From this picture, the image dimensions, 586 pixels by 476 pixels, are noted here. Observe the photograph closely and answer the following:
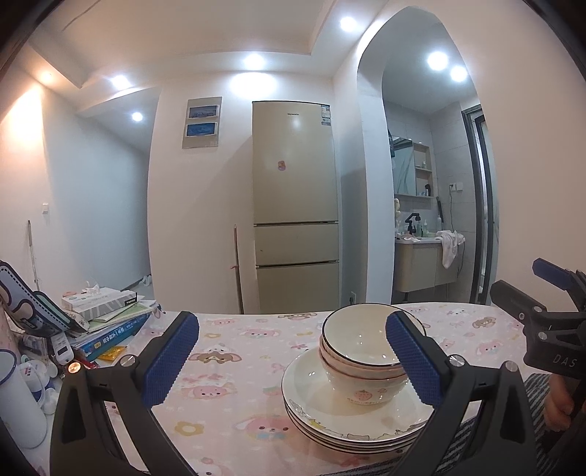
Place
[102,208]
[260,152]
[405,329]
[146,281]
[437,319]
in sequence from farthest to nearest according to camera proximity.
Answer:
[146,281] > [102,208] > [260,152] > [437,319] > [405,329]

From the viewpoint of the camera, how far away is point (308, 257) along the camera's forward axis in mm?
1366

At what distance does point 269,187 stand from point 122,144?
10.100ft

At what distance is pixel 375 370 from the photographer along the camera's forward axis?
0.170m

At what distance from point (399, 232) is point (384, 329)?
194.4 cm

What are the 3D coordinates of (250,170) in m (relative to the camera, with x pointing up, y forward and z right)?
(0.621, 1.728, -0.344)

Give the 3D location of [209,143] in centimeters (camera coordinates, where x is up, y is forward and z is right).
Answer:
(86.6, 165.2, -69.6)

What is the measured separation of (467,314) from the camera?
1.456ft

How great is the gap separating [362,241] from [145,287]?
342.3cm

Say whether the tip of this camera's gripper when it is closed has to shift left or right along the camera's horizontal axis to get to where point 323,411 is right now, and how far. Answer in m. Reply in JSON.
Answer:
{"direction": "right", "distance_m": 0.035}

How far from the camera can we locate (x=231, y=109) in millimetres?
1653

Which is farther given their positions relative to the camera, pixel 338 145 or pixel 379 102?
pixel 338 145

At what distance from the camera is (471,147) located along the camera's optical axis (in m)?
1.525

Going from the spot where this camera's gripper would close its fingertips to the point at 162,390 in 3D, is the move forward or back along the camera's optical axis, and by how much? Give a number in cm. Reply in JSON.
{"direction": "back", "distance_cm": 6.8}

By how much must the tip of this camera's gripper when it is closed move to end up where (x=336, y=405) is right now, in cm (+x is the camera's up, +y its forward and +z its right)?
(-15.1, 8.2, 5.1)

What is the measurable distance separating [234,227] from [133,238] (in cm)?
263.5

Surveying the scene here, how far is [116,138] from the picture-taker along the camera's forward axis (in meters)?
2.315

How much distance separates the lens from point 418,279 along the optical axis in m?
1.633

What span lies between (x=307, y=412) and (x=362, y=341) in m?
0.105

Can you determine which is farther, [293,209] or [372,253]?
[372,253]

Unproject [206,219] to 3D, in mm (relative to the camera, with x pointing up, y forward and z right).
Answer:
(215, 1697, -693)

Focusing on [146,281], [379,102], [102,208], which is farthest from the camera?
[146,281]

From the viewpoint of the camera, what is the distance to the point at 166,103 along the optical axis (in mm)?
1530

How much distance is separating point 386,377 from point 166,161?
2025mm

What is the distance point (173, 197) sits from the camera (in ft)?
5.361

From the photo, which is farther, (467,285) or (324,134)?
(467,285)

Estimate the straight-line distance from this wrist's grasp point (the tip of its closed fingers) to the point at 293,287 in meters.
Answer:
1.253
